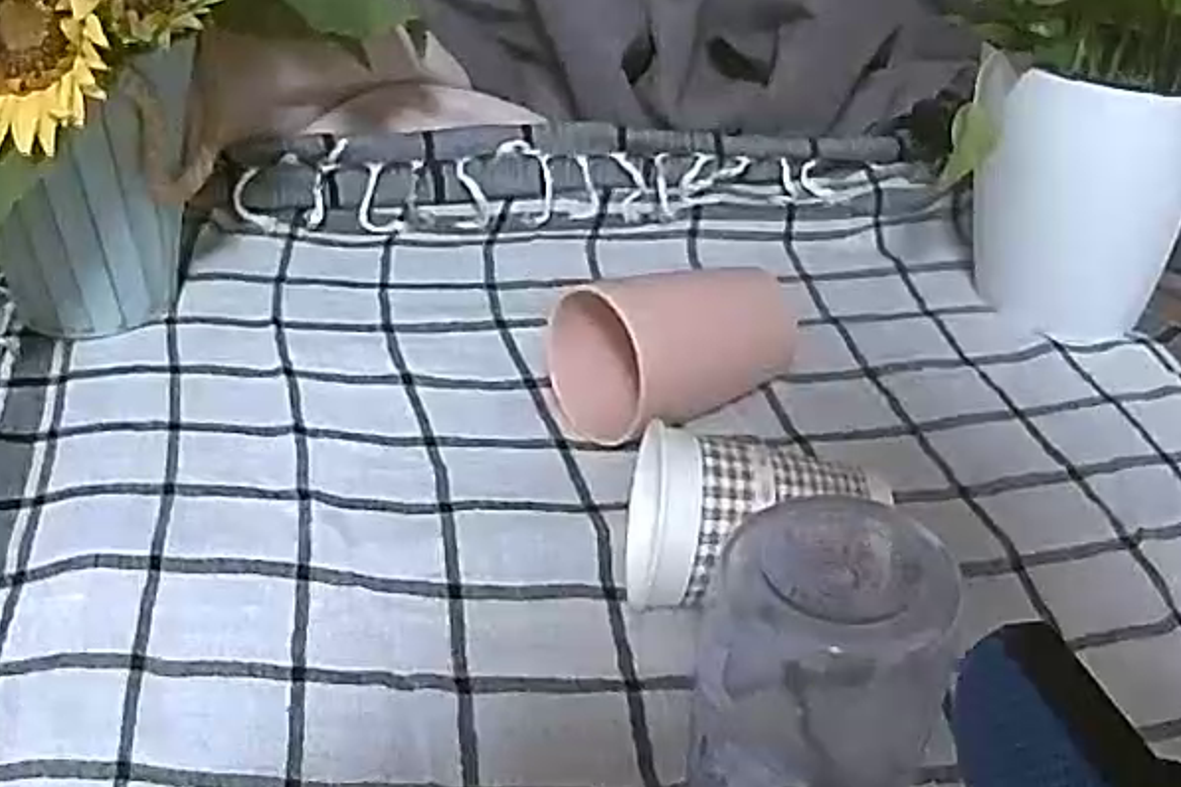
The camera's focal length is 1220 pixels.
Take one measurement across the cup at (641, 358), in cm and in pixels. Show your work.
True size ≈ 12.0 cm
Edges: (548, 372), (793, 337)
Size in the image = sqrt((793 - 548)^2 + (372 - 337)^2) = 247 px
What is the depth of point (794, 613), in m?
0.29
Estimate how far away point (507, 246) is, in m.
0.74
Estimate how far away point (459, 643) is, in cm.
44.5
